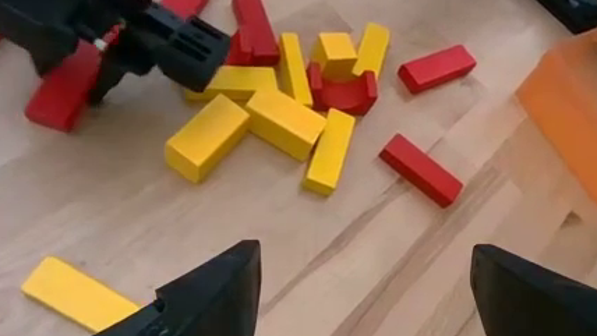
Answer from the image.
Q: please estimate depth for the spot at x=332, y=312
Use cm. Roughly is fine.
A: 32 cm
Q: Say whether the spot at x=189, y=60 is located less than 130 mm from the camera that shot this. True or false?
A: false
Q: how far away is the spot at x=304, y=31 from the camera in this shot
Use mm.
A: 445 mm
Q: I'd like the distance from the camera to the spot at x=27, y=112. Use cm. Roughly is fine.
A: 32 cm
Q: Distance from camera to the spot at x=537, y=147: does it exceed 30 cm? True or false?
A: true
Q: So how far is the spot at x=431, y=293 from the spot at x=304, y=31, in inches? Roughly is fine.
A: 11 in
